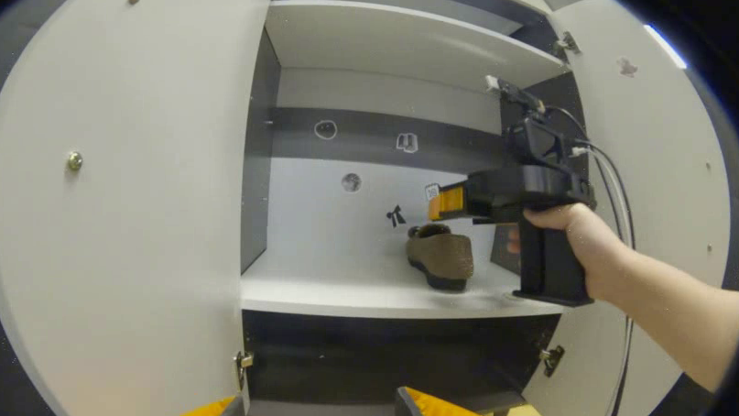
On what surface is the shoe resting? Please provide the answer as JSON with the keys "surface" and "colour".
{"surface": "cabinet shelf", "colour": "white"}

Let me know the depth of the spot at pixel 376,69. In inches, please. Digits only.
21.6

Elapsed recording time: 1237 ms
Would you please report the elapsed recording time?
The elapsed recording time is 1237 ms.

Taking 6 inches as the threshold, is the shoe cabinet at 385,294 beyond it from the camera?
Yes.

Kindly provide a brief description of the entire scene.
A white cabinet with a dark interior band and several stickers on its back panel is seen from a wide-angle camera. A single brown shoe with a dark sole rests on a shelf. On the right, a person's hand holds a black handheld device with an orange tip and attached cables.

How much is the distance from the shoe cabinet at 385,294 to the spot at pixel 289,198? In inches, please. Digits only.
11.2

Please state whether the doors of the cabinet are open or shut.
The cabinet doors are open.

